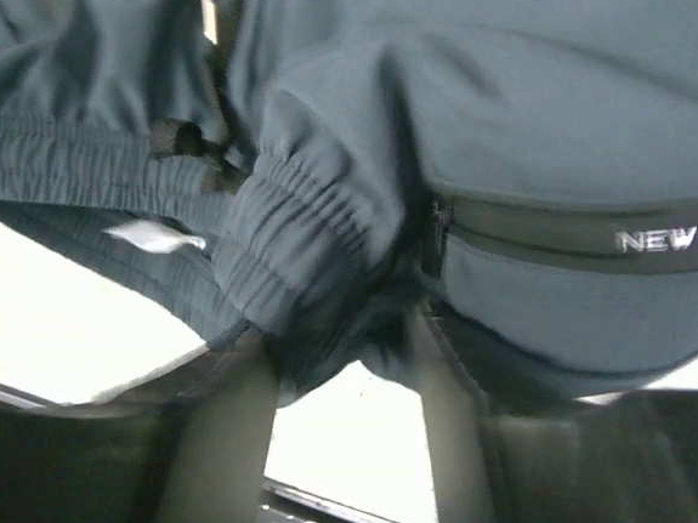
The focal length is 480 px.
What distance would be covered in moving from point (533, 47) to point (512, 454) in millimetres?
127

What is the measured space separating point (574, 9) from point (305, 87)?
82 millimetres

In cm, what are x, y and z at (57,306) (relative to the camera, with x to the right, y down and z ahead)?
(-20.2, 3.1, 33.6)

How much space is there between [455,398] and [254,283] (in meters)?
0.066

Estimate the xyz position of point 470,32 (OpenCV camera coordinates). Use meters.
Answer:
(0.038, -0.072, 0.146)

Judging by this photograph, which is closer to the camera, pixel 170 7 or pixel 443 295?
pixel 443 295

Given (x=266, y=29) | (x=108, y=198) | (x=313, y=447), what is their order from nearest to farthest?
(x=266, y=29) → (x=108, y=198) → (x=313, y=447)

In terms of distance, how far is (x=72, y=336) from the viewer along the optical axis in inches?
13.18

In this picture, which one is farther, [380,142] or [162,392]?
[380,142]

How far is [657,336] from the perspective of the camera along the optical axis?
5.69 inches

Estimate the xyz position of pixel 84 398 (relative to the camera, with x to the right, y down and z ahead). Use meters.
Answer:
(-0.185, 0.096, 0.338)

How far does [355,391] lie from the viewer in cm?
25.9

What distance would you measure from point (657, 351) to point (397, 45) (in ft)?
0.421

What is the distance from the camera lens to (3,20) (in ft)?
0.814

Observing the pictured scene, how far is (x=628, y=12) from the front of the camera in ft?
0.417

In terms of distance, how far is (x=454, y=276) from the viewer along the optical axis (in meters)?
0.142

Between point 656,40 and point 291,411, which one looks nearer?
point 656,40

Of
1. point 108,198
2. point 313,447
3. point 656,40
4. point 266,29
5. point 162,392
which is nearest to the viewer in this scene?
point 162,392

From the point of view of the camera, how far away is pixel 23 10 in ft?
0.799

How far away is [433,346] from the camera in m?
0.109

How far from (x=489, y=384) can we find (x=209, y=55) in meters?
0.200

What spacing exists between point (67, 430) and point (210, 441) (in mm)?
40

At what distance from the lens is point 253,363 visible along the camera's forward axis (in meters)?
0.109
